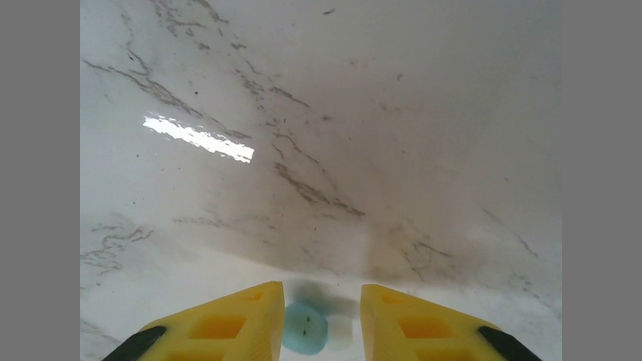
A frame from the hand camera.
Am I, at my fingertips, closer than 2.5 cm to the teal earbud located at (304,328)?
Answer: yes
